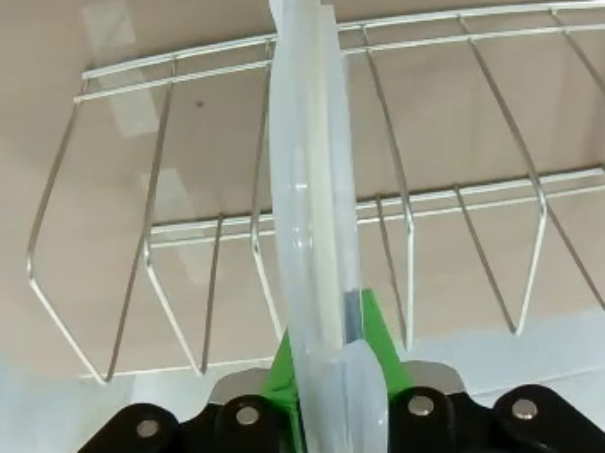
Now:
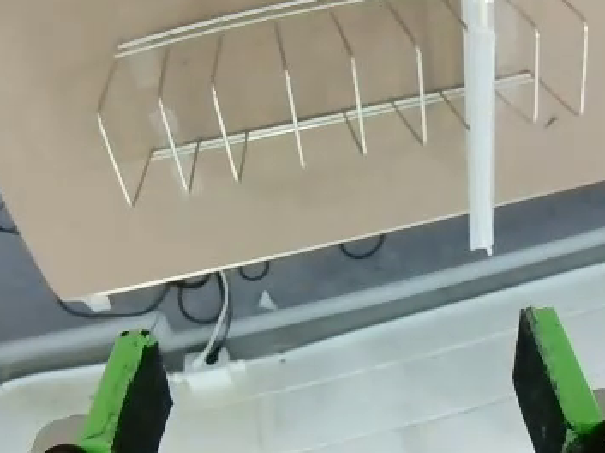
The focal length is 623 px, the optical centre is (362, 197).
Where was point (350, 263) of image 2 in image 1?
hidden
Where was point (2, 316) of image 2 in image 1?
out of view
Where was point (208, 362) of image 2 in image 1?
hidden
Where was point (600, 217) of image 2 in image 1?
out of view
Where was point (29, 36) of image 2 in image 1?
out of view
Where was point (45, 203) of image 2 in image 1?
out of view
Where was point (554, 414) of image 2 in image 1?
on the gripper
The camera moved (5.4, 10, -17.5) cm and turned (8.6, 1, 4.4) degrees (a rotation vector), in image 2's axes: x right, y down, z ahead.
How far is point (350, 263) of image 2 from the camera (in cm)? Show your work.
Match in image 1: hidden, so can't triangulate
Estimated depth ~ 173.8 cm
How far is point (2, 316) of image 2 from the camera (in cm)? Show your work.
Match in image 1: out of view, so can't triangulate
Estimated depth ~ 161.3 cm
